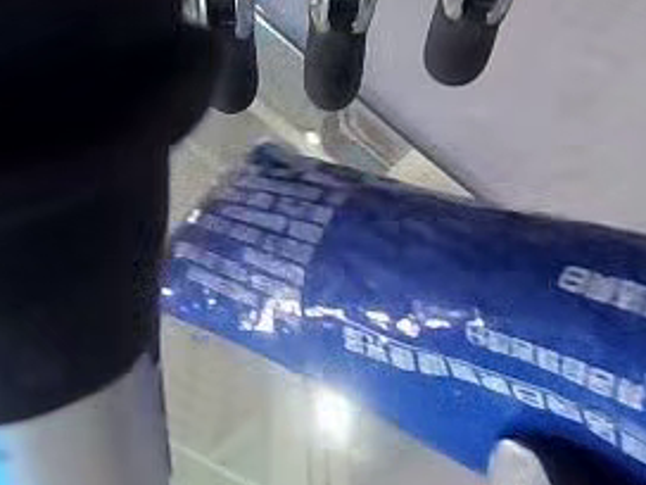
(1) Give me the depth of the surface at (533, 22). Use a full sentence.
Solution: The z-distance from the camera to the surface at (533, 22) is 48 centimetres.
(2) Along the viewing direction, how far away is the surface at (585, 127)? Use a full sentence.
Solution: Measured from the camera, the surface at (585, 127) is 53 centimetres away.
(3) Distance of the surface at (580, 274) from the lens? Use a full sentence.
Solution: Seen from the camera, the surface at (580, 274) lies at a depth of 11 centimetres.
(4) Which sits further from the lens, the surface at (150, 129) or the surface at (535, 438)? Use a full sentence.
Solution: In this photo, of the surface at (535, 438) and the surface at (150, 129), the more distant one is the surface at (535, 438).
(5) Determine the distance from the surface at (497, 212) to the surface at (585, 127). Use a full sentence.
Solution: The surface at (497, 212) and the surface at (585, 127) are 44 centimetres apart.
